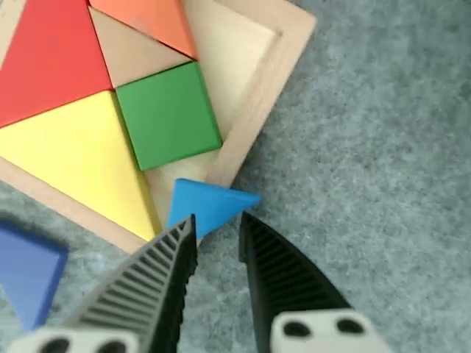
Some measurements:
Query: left or right: which way does the tan triangle at (136, 55) go to reach the light-blue triangle at (207, 202)?
[A] left [B] right
Result: [B] right
Query: To get the green square onto the light-blue triangle at (207, 202), is the required image direction down or up?
[A] down [B] up
Result: [A] down
Query: Is the green square broader than 2 centimeters?
[A] No [B] Yes
Result: [B] Yes
Query: Considering only the image's vertical axis, to reach the tan triangle at (136, 55), which way does the light-blue triangle at (207, 202) need to move?
[A] down [B] up
Result: [B] up
